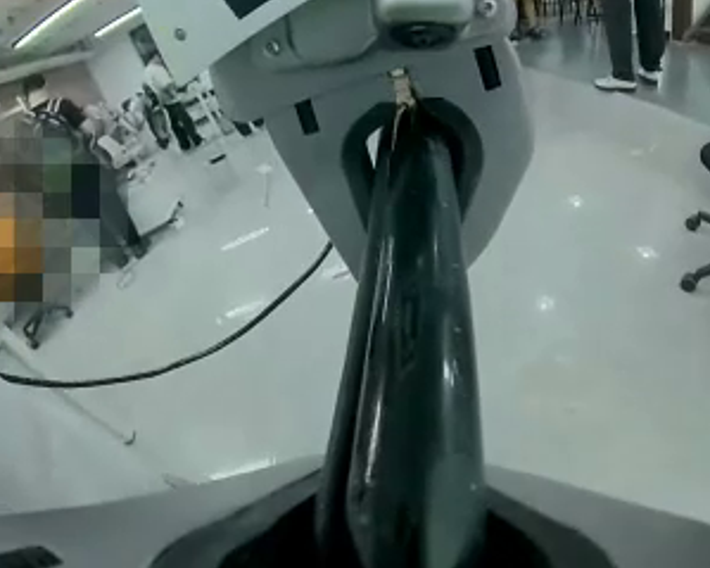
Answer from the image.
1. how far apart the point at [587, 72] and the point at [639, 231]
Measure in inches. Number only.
63.0
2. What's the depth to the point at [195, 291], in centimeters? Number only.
206.9
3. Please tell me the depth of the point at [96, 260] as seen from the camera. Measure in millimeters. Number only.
2960
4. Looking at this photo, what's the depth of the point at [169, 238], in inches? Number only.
110.5
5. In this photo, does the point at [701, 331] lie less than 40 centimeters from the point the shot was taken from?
Nope.
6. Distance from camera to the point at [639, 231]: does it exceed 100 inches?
Nope.
